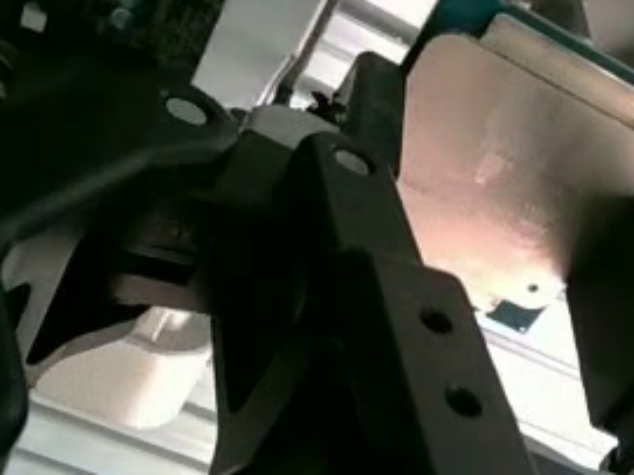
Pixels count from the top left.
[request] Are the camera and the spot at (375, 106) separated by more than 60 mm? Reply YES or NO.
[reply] YES
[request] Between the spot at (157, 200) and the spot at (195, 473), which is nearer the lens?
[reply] spot at (157, 200)
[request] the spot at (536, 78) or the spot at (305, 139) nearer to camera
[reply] spot at (305, 139)
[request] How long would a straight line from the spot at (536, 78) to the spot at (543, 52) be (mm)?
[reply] 4
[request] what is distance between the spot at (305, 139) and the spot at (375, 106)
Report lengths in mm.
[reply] 25
